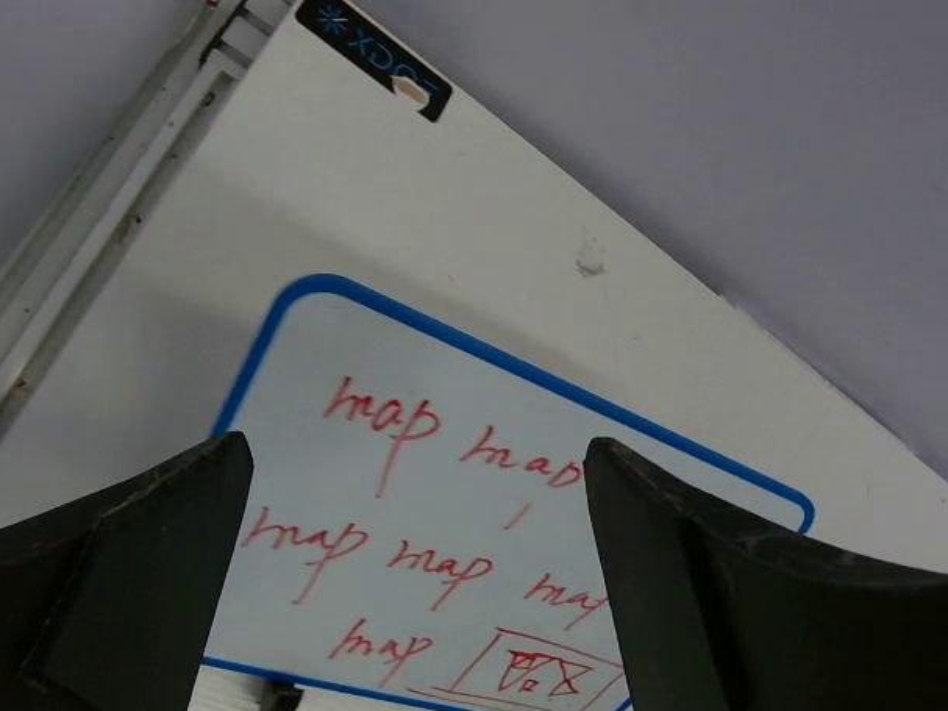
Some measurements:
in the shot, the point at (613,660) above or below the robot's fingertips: below
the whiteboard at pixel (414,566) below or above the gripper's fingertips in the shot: below
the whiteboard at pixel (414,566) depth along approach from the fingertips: 35 millimetres
